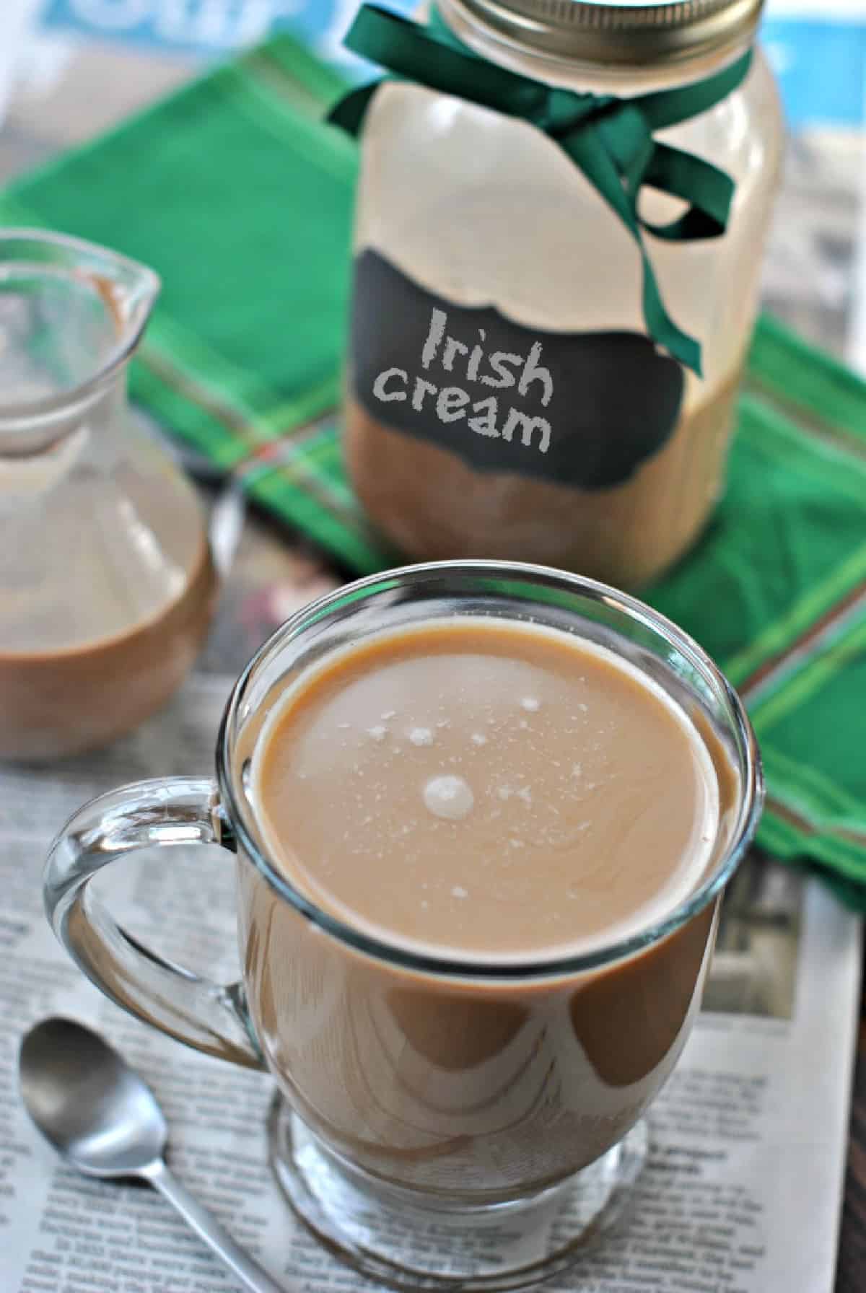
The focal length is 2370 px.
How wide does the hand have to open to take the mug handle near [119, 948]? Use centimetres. 3.6
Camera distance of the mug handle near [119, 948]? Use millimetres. 436
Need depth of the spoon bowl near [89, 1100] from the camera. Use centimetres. 46.5
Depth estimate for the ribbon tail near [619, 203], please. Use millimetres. 480
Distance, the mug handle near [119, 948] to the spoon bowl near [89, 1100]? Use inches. 1.8
